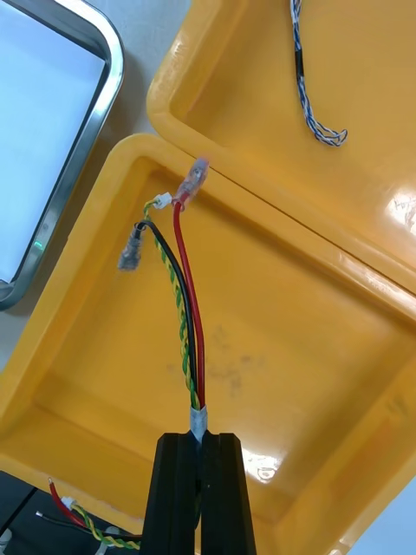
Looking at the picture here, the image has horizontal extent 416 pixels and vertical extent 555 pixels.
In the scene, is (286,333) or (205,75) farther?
(286,333)

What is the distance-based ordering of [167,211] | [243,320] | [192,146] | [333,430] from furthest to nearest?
[333,430] → [243,320] → [167,211] → [192,146]

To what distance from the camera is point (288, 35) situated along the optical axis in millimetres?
269

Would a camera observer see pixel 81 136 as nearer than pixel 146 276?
Yes

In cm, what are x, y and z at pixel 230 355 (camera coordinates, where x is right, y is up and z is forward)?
(3.0, -7.7, 33.4)

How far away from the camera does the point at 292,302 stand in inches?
12.63

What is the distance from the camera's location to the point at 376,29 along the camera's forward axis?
0.266 m

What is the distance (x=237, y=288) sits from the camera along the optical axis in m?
0.319

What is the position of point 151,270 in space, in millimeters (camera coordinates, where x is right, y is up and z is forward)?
(-45, 6, 316)

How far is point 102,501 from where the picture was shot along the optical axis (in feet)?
0.992

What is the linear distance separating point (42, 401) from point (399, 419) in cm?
35.1

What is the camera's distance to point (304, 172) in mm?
293

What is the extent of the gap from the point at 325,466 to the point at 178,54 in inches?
15.77

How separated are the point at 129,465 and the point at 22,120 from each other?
342 millimetres

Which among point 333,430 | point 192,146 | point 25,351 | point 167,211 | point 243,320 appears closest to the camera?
point 192,146

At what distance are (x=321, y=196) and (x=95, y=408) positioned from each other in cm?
30.1

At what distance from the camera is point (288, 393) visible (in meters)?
0.344

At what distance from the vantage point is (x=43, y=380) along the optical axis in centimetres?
34.4

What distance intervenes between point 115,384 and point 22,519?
322 millimetres

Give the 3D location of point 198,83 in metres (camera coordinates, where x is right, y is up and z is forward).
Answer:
(-0.001, 0.153, 0.269)

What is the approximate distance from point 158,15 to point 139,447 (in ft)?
1.318

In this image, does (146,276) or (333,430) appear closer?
(146,276)

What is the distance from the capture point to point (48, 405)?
0.351 meters
